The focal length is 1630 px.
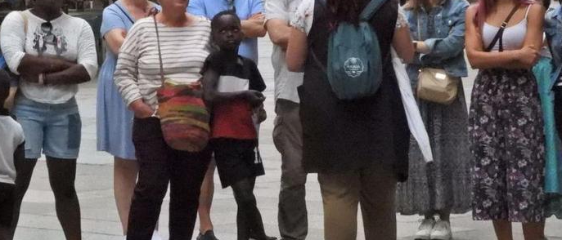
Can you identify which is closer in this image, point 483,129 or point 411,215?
point 483,129

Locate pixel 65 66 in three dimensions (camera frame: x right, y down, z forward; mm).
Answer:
(-1061, -263, 7985)

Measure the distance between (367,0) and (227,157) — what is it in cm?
126

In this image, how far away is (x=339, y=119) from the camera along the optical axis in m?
7.28

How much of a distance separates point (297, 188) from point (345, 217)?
3.15ft

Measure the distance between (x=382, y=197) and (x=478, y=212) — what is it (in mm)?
919

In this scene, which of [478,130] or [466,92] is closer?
[478,130]

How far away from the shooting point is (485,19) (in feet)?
26.8

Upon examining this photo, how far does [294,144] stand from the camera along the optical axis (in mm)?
8354

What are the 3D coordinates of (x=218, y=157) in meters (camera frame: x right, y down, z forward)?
(-0.31, 0.19, 8.16)

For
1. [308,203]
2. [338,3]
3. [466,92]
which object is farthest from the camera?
[466,92]

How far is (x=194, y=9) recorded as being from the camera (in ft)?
28.6

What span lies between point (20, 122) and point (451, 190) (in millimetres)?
2500

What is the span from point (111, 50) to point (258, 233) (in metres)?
1.31

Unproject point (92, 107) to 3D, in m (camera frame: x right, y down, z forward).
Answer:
(-2.15, -0.14, 18.62)

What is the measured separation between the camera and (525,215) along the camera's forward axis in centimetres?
807

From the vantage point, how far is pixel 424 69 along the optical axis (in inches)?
354

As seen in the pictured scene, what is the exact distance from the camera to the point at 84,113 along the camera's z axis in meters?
17.9

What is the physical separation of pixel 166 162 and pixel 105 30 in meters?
0.95

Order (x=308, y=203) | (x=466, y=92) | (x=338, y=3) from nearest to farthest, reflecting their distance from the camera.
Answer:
1. (x=338, y=3)
2. (x=308, y=203)
3. (x=466, y=92)

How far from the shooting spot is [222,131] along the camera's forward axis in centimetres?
808

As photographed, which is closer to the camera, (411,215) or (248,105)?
(248,105)

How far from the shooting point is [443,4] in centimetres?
904
